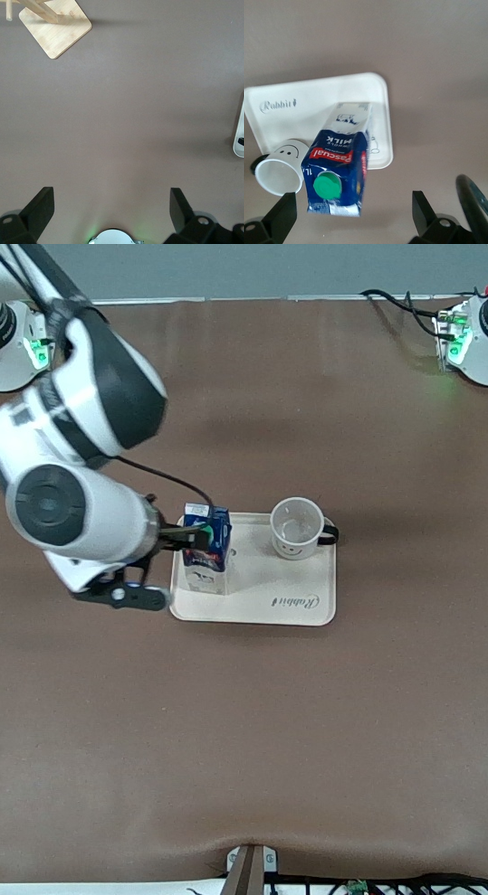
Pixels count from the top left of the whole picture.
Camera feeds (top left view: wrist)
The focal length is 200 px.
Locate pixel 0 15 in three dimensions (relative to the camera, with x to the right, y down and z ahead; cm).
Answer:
(-36.2, -31.9, 58.9)

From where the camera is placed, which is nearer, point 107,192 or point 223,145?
point 223,145

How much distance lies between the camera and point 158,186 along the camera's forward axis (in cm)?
65.6

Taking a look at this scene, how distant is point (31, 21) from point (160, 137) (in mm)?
518

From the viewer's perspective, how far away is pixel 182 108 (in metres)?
0.60

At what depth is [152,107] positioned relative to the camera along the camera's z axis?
607 millimetres

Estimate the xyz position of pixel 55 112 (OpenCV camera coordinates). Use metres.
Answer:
(-0.212, -0.032, 0.633)

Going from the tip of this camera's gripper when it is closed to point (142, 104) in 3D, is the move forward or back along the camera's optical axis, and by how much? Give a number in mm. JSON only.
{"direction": "forward", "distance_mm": 444}

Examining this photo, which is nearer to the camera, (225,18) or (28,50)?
(225,18)

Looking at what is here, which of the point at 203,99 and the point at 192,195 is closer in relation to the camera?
the point at 203,99

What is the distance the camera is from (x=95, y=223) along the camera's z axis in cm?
70.1

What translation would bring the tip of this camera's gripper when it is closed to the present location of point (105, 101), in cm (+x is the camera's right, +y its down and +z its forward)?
(-4.1, -12.8, 45.1)

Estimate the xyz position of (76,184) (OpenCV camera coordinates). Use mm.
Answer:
(-157, 214, 676)

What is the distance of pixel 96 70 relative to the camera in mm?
599

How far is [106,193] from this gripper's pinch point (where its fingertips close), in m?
0.54

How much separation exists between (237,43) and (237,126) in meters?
0.24

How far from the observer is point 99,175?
664 mm

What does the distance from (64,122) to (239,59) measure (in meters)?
0.56

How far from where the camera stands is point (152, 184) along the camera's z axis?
65.6 centimetres

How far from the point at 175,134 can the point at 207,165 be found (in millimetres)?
149

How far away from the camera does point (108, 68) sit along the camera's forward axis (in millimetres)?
595

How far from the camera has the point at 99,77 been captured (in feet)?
1.98

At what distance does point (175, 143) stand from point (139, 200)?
0.766 ft

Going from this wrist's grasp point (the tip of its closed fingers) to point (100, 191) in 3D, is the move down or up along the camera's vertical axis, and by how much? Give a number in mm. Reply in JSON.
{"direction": "down", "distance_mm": 174}

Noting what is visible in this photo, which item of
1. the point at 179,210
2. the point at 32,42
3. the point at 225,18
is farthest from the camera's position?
the point at 32,42

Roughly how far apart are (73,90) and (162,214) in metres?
0.51

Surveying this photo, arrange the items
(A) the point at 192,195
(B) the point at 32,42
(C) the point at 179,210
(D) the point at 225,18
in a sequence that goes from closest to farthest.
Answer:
(C) the point at 179,210 → (D) the point at 225,18 → (B) the point at 32,42 → (A) the point at 192,195
